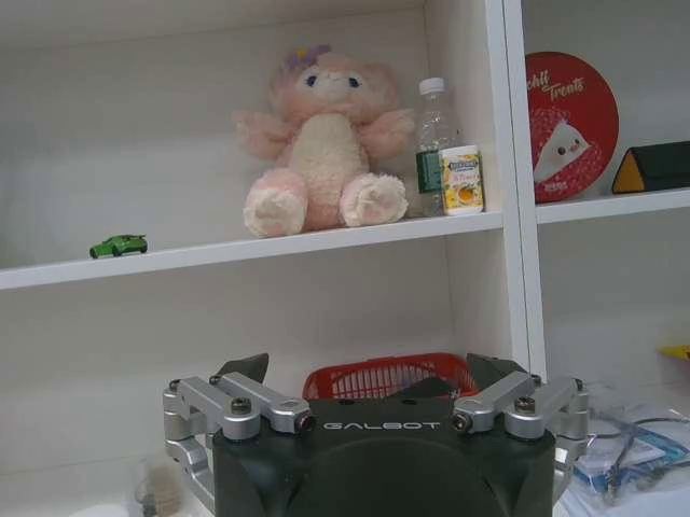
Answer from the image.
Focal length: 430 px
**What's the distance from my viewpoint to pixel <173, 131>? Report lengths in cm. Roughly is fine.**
Approx. 66cm

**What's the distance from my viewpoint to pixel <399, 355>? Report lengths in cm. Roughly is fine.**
Approx. 72cm

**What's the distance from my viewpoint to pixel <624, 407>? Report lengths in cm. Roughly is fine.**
Approx. 64cm

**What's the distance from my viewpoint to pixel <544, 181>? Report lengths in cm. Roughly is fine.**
Approx. 62cm

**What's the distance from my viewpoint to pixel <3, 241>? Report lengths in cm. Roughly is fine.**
Approx. 67cm

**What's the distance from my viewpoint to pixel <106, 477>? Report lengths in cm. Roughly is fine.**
Approx. 66cm

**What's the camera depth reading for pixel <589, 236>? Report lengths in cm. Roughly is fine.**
Approx. 72cm

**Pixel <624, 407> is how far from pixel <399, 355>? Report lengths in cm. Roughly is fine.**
Approx. 35cm

